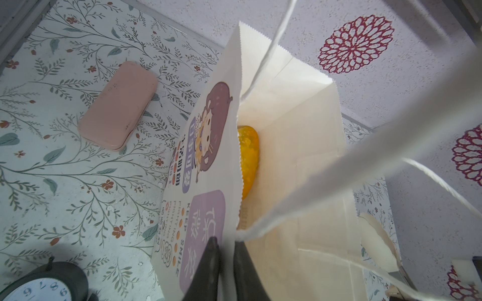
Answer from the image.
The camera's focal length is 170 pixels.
Q1. Which side of the fingers is the black alarm clock at [56, 281] on, and how far over? [millimetres] Format: JSON Positive means right.
A1. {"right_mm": -214}

Q2. To grab the small pink case at [108, 123], do I steer left or right? Format: JSON
A2. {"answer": "left"}

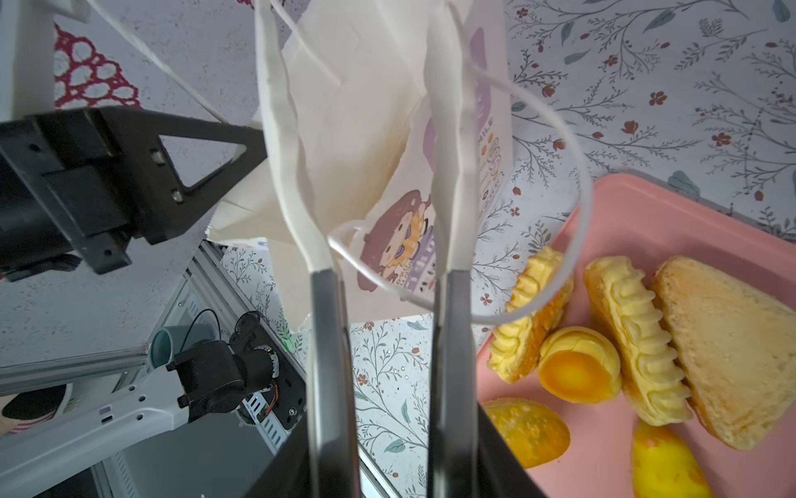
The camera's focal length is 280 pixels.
Q3. Which side of the fingers is the speckled yellow bread at [626, 313] on, and how far over? [millimetres] Format: JSON Count right as positive.
A3. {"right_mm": 214}

Q4. To grab the pink tray at [651, 225], do I steer left or right? Format: JSON
A4. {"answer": "right"}

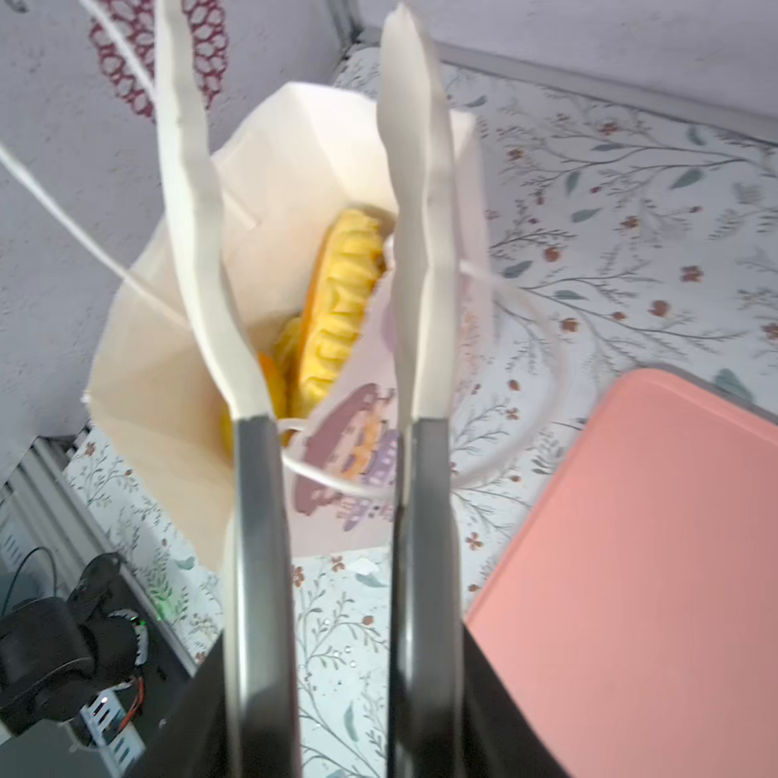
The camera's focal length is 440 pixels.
Q5. Which side of the fingers is the ragged orange pastry at [348, 271] on, and how far over? [millimetres] Format: JSON Positive means right.
A5. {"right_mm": 5}

Q6. To grab the pink rectangular plastic tray at [720, 620], do I steer left or right? Format: JSON
A6. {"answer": "right"}

